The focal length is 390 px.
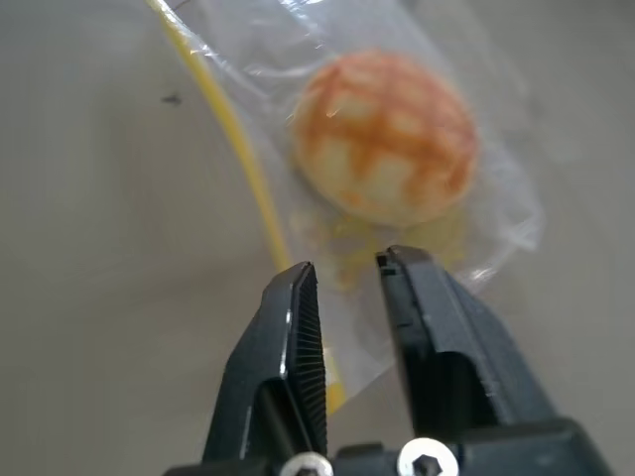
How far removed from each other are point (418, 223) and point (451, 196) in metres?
0.019

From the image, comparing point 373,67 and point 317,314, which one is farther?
point 373,67

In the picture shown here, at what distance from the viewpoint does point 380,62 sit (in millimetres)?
160

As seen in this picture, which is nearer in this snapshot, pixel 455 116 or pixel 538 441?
pixel 538 441

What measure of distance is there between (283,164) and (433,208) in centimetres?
6.9

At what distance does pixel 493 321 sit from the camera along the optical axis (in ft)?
0.215

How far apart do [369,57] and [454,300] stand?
123 millimetres

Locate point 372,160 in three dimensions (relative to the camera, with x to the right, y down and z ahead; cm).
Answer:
(2.5, -3.2, 16.4)

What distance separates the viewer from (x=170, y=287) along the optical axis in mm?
156

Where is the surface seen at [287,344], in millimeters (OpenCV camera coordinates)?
(-4, 19, 68)

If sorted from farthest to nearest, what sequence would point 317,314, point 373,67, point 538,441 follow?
point 373,67 > point 317,314 > point 538,441

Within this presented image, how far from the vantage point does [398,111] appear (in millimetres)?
164

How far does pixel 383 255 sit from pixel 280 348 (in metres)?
0.035

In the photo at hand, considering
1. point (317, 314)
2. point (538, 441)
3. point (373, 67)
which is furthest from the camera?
point (373, 67)

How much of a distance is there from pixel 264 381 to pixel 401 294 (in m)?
0.029

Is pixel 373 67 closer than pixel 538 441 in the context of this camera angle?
No

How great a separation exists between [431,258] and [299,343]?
32 mm

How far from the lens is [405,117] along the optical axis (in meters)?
0.164

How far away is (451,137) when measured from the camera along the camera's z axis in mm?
170

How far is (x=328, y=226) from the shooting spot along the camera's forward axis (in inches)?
6.27

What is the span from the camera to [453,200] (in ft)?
0.580

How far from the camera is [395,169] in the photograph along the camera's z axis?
0.164 metres

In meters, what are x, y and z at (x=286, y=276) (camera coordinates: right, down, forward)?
(-0.006, 0.009, 0.088)
